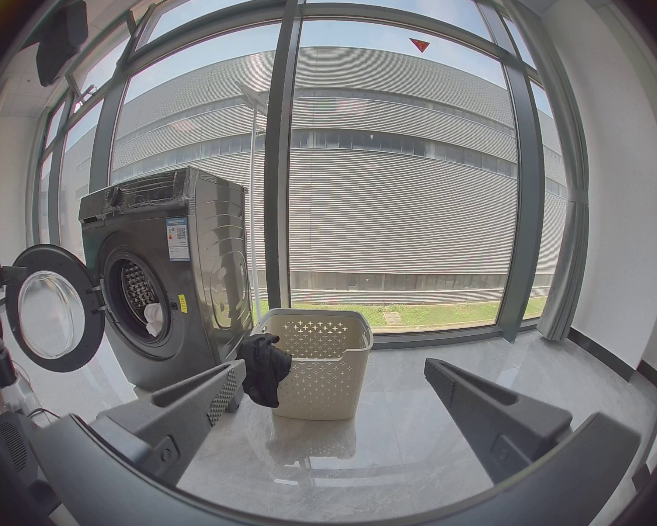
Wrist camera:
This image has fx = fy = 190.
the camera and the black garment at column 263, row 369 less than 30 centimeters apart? Nope.
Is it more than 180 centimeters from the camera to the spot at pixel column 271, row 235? Nope.
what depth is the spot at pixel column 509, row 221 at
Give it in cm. 86.4 centimeters.
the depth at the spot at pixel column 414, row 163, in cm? 81.5 centimeters.
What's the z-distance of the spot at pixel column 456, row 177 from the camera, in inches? 32.4 inches.
